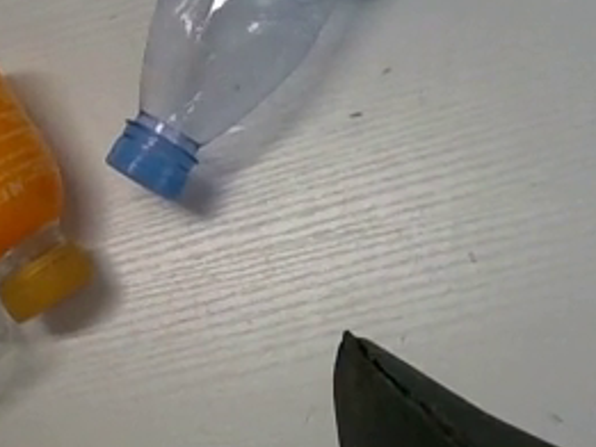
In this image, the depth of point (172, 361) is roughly 37 cm.
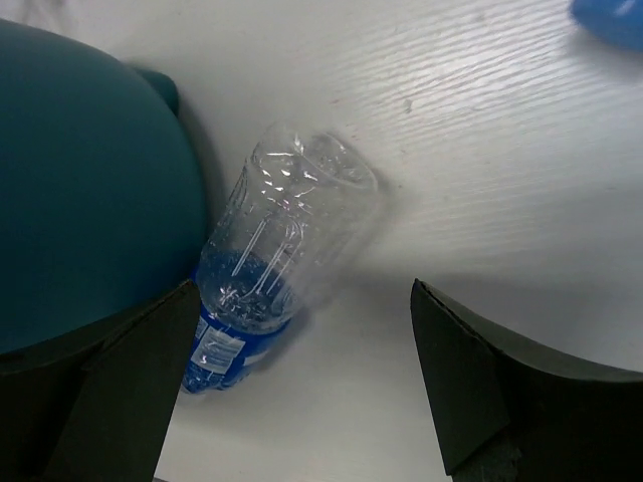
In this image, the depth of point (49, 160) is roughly 16 cm.
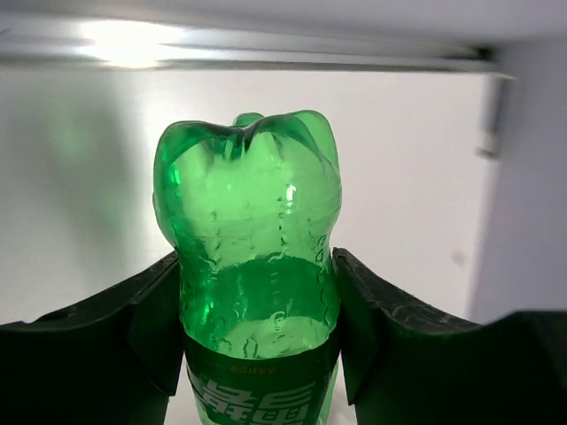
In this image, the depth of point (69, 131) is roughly 23 cm.
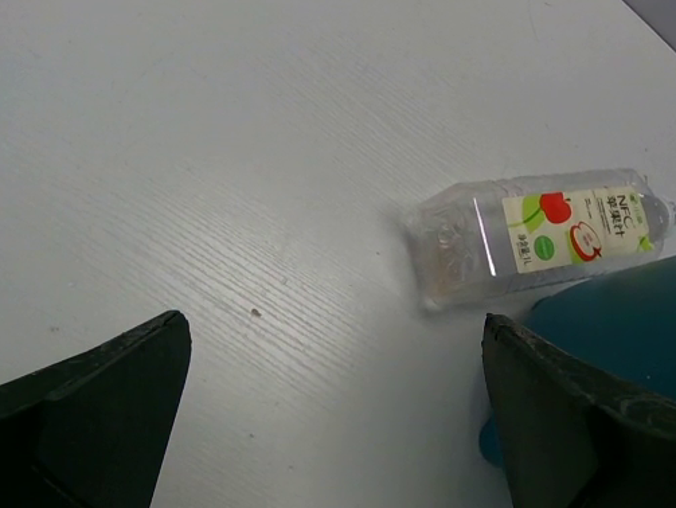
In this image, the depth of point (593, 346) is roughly 32 cm.
